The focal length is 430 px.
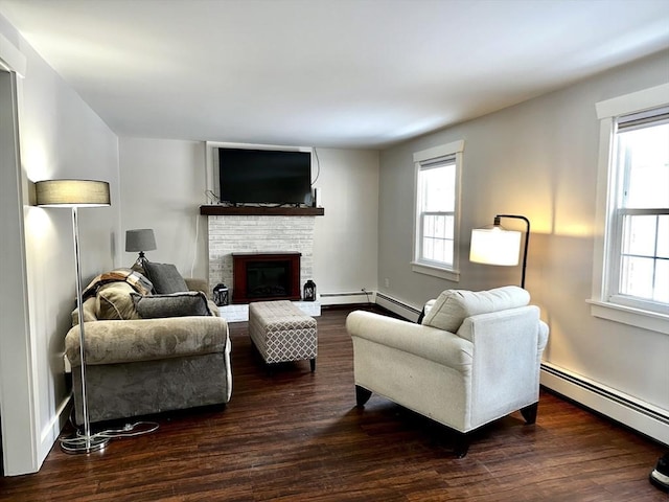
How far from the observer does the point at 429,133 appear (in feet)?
17.1

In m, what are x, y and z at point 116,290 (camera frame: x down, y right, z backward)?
(0.29, -1.59, -3.16)

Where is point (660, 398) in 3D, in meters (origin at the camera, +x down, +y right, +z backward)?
(0.92, 2.02, -2.69)

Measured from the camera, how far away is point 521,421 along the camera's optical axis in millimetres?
2996

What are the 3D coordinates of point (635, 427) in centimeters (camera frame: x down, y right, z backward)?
(113, 193, -279)

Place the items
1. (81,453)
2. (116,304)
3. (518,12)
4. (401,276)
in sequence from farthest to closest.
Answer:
(401,276), (116,304), (81,453), (518,12)

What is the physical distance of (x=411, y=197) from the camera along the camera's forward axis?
572 centimetres

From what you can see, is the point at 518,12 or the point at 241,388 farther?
the point at 241,388

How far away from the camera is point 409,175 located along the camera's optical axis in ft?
18.9

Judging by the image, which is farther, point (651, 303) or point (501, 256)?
point (501, 256)

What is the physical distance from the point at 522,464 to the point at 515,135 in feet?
8.84

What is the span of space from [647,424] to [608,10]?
7.92 feet

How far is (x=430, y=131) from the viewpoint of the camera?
509cm

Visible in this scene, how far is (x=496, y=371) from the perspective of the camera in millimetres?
2625

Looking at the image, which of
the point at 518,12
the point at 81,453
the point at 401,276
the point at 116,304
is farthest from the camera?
the point at 401,276

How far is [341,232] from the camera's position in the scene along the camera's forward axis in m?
6.61

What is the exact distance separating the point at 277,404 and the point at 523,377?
1.75 meters

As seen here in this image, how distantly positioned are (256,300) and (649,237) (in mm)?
4504

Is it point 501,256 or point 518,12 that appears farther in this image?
point 501,256

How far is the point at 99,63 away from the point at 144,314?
171 cm

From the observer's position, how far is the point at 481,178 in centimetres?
431

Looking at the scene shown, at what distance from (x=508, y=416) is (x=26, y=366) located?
3.04 m

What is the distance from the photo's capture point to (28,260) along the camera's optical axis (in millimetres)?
2332
